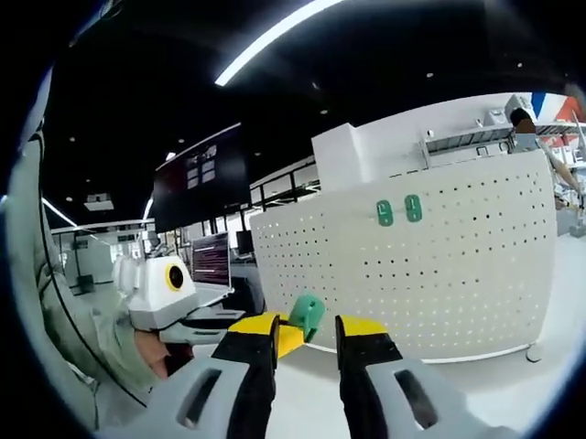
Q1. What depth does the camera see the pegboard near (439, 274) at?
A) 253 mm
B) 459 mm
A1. A

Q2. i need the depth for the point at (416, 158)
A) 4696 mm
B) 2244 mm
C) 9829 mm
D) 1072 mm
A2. B

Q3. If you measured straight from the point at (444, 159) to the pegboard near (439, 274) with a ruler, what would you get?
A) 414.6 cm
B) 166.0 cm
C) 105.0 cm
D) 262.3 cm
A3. D

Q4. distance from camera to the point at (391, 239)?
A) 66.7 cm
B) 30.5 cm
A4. B

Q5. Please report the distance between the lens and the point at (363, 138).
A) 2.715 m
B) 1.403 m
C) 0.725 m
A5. A

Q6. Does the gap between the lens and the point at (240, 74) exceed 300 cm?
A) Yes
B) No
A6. B

